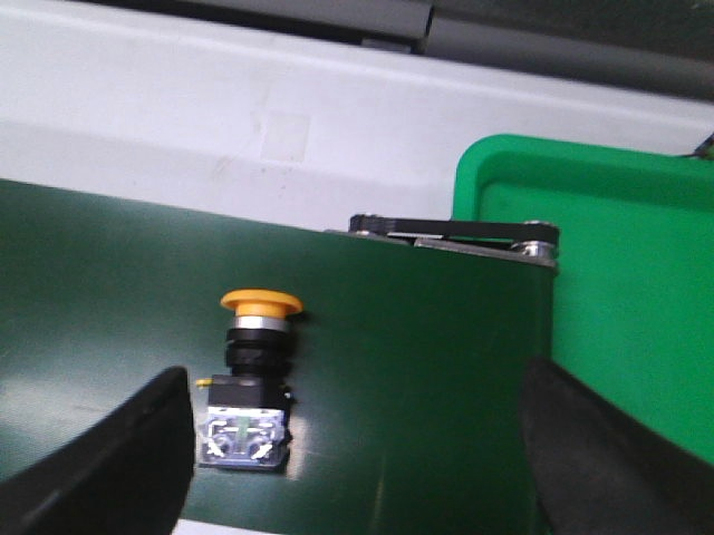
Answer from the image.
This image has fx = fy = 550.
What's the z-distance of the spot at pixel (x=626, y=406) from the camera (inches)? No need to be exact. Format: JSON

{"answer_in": 13}

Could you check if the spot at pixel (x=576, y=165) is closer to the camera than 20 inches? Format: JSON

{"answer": true}

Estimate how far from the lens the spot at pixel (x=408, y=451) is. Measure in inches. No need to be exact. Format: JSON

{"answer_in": 10}

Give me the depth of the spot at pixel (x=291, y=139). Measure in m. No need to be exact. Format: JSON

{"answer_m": 0.39}

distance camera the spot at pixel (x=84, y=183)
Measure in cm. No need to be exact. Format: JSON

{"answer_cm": 37}

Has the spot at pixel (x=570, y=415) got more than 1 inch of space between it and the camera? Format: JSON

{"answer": true}

